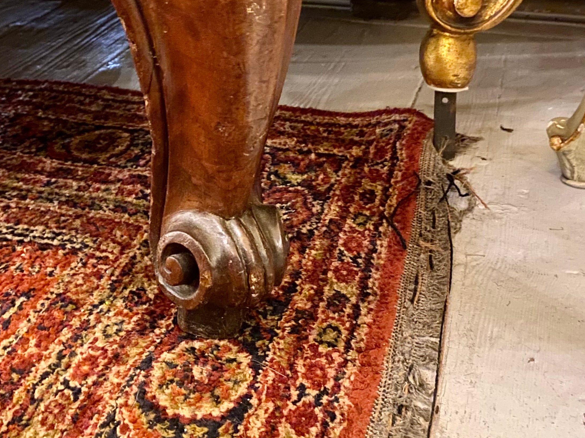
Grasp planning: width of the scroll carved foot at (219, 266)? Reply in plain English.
Maybe 7.1 cm.
